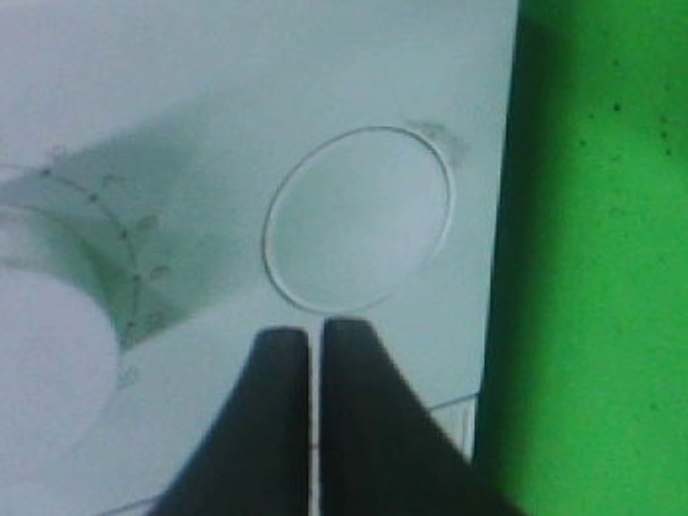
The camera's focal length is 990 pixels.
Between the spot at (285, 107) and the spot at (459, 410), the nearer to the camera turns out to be the spot at (285, 107).
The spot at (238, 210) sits 149 mm from the camera.
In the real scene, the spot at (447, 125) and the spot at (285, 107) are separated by 28 mm, point to point.
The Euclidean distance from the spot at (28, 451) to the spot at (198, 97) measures 54 mm.
